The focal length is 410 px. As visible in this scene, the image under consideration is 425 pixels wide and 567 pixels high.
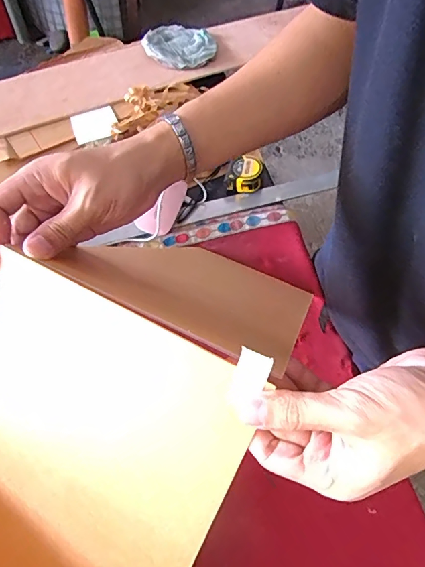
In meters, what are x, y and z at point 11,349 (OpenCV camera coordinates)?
(-0.149, 0.049, 0.303)

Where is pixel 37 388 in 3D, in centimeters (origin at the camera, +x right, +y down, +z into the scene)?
(-13.0, 7.8, 30.5)

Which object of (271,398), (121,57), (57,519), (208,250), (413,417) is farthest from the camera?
(121,57)

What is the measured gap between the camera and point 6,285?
0.283 meters

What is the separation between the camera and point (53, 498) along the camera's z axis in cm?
33.0

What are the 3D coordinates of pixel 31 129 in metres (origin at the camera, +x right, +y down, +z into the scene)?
(-0.349, -0.297, 0.791)

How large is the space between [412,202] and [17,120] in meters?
0.781

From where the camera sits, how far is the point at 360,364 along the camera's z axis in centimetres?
52.9

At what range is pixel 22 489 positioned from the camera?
13.52 inches

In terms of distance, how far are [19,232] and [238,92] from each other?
201 millimetres

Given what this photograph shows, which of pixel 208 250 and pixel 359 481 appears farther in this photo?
pixel 208 250

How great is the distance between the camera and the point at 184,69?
88.5cm

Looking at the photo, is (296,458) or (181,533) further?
(181,533)

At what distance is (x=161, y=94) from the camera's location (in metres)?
0.830

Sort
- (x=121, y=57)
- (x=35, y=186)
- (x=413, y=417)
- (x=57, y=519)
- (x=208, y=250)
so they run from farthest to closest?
1. (x=121, y=57)
2. (x=208, y=250)
3. (x=57, y=519)
4. (x=35, y=186)
5. (x=413, y=417)

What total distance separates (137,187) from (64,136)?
584mm

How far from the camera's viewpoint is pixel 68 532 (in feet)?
1.114

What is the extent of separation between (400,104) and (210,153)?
0.464 feet

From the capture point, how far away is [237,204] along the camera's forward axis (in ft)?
2.411

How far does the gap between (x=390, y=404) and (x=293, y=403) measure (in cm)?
4.8

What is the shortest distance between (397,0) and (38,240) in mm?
266

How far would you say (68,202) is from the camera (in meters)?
0.291
